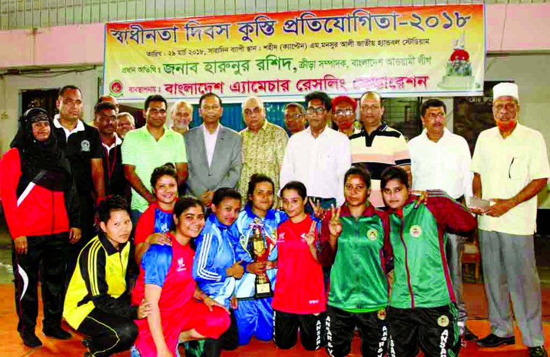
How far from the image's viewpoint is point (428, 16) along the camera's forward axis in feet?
21.7

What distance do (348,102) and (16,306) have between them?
11.5 ft

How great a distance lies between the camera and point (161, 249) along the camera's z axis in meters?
3.29

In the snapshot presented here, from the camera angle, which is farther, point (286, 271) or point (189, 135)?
point (189, 135)

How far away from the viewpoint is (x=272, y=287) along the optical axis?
164 inches

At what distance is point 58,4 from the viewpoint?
8.52 meters

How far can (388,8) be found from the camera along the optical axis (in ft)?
22.0

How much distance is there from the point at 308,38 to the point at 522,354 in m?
4.76

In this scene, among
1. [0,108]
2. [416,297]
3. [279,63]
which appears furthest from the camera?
[0,108]

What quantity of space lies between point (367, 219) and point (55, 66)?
7.23 meters

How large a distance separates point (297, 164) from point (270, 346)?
159 cm

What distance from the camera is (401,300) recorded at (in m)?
3.36

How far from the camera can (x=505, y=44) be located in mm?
7133

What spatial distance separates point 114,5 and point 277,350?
6.63 metres

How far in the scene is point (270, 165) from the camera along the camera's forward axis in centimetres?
477

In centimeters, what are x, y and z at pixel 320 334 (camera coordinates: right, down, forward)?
(36, 123, 389)

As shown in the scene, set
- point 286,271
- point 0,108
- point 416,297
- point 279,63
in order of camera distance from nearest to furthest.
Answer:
1. point 416,297
2. point 286,271
3. point 279,63
4. point 0,108

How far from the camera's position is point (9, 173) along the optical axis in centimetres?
386

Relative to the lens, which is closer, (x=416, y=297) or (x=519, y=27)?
(x=416, y=297)

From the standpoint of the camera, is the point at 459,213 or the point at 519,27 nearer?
the point at 459,213

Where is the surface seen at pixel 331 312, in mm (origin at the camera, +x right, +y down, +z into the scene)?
(412, 973, 3592)

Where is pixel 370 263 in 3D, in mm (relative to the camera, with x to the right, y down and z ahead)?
(669, 596, 3465)

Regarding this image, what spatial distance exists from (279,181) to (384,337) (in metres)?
1.86
